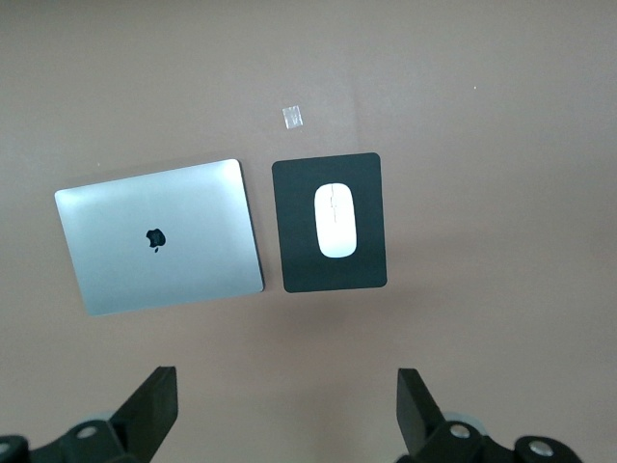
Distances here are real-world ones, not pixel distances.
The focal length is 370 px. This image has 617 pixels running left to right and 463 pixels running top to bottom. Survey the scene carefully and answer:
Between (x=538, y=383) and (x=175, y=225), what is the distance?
2.062 ft

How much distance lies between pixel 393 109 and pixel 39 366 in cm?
73.2

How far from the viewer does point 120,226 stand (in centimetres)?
58.1

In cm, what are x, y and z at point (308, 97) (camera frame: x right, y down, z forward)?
(-0.5, -20.0, 54.1)

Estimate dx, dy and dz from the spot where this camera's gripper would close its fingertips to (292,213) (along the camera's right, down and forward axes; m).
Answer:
(-0.019, -0.096, 0.408)

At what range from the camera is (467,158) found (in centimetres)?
54.2

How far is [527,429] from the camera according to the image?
2.008 ft

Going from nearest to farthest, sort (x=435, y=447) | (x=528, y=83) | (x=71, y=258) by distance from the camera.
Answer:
(x=435, y=447)
(x=528, y=83)
(x=71, y=258)

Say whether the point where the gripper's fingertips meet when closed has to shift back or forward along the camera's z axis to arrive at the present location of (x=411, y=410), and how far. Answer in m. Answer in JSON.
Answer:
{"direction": "back", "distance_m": 0.038}

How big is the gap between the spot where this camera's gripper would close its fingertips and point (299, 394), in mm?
506

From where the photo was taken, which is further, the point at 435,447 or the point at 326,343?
the point at 326,343

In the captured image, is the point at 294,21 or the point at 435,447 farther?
the point at 294,21

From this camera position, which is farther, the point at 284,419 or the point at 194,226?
the point at 284,419

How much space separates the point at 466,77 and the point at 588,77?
0.166 metres

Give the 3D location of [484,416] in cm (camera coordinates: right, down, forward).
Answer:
(28.6, 29.8, 61.3)

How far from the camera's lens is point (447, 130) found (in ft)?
1.762

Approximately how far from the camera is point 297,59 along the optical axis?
0.533m

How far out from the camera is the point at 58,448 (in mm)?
101

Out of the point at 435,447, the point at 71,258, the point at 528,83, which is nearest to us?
the point at 435,447

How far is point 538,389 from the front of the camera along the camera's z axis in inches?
23.55

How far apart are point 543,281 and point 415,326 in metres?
0.206

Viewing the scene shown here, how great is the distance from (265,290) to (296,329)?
0.265ft

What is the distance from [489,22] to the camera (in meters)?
0.508

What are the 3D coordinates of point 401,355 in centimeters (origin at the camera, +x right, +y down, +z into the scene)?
(14.5, 19.3, 60.2)

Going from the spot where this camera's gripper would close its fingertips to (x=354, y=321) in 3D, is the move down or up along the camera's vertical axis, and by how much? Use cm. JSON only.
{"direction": "down", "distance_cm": 7.5}

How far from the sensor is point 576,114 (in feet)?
1.713

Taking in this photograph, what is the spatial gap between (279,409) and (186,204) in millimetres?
374
